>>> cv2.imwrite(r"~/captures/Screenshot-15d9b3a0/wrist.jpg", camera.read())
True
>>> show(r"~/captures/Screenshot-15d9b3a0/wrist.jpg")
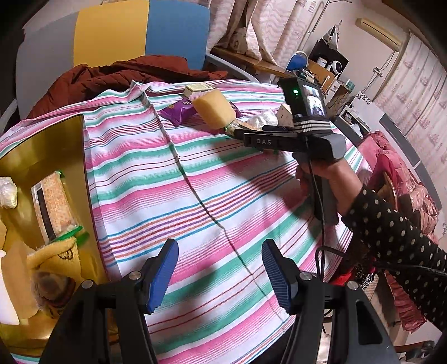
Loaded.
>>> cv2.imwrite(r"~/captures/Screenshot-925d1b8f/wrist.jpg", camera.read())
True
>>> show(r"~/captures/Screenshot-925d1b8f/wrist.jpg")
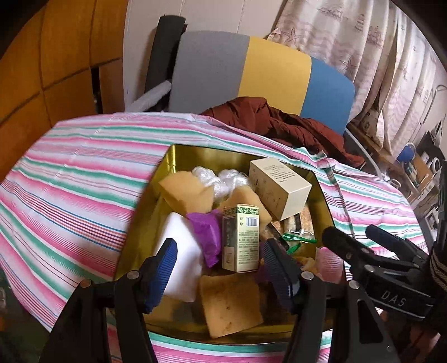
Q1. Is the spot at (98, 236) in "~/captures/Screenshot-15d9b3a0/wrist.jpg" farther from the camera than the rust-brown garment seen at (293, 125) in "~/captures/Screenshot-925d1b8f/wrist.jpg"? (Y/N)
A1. N

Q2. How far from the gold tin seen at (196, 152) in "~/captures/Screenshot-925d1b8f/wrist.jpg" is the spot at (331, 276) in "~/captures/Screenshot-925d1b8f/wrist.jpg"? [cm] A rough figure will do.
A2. about 29 cm

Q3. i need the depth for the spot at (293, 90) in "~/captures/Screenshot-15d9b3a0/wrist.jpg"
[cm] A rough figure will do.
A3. about 17 cm

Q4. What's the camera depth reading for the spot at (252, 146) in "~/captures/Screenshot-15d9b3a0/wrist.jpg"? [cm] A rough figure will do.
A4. about 23 cm

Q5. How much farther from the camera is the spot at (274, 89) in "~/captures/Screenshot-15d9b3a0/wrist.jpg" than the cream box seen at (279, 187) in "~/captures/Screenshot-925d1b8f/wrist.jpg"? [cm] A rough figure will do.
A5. 34 cm

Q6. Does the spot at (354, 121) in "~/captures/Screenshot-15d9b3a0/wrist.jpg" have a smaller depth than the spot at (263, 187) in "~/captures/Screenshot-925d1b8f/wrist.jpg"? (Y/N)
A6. N

